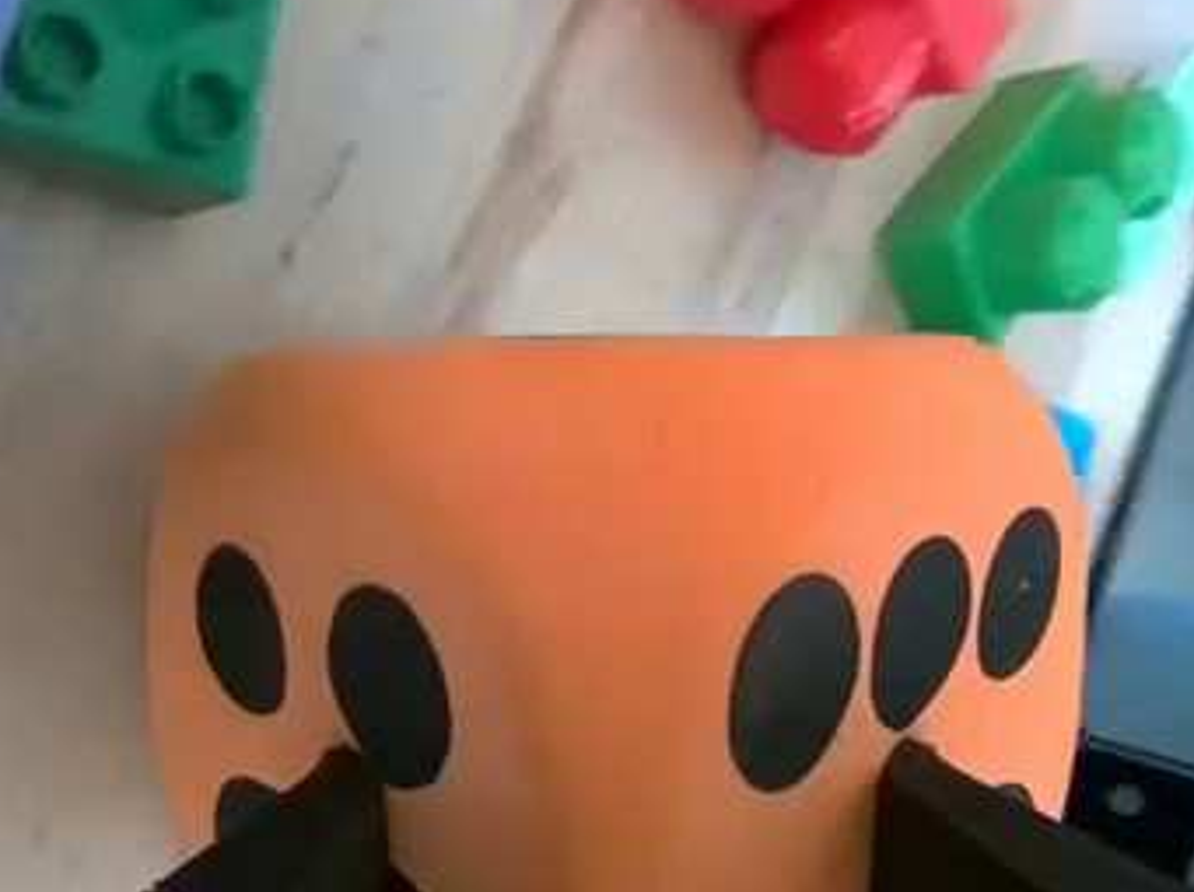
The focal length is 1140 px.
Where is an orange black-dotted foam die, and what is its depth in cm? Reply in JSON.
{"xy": [607, 571], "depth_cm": 8.6}
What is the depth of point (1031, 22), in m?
0.255
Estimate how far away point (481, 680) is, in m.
0.088
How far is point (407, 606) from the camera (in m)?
0.093
